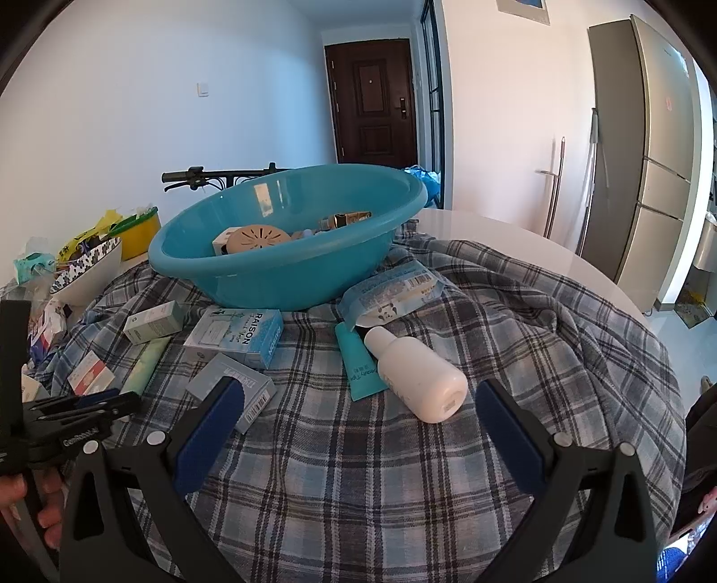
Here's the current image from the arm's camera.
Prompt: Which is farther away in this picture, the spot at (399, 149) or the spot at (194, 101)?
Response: The spot at (399, 149)

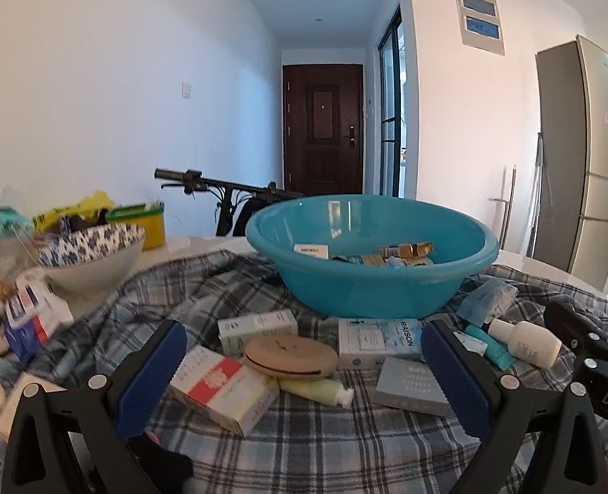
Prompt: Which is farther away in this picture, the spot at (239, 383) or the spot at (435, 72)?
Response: The spot at (435, 72)

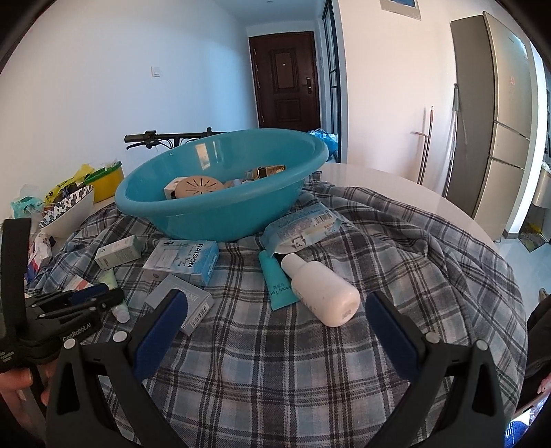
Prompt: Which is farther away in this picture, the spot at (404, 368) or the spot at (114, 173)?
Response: The spot at (114, 173)

